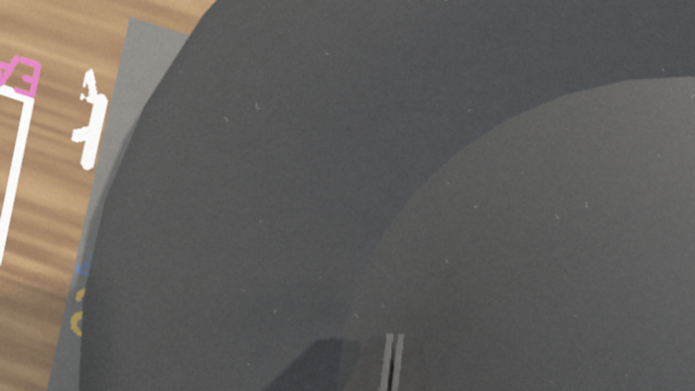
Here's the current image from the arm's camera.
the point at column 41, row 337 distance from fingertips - 99 millimetres
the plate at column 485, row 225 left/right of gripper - right
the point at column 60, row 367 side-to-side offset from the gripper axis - left by 88 millimetres
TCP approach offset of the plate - 28 millimetres
